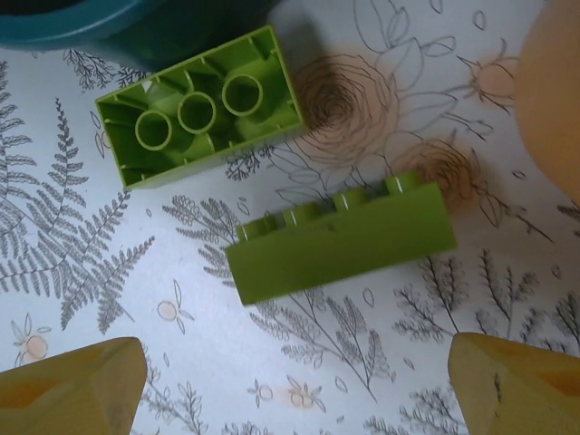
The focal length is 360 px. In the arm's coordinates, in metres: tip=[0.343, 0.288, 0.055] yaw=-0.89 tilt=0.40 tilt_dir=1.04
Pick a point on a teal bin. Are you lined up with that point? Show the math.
Teal bin: pixel (82, 23)
Where the gripper would land: (311, 302)
Gap right in the picture ≈ -0.038 m
Gap up in the picture ≈ 0.076 m
Picture right, in the arm's axes = (cos(yaw), sin(yaw)) = (cos(-0.89), sin(-0.89)) = (0.629, -0.777)
Picture up, in the arm's axes = (-sin(yaw), cos(yaw)) = (0.777, 0.629)
Move = gap right · picture right + gap up · picture up = -0.038 · (0.629, -0.777) + 0.076 · (0.777, 0.629) = (0.035, 0.077) m
Goal = tip + move = (0.343, 0.288) + (0.035, 0.077) = (0.378, 0.365) m
Distance to move = √(0.035² + 0.077²) = 0.085 m
Lined up (within 0.02 m)? 0.085 ≥ 0.02, so no
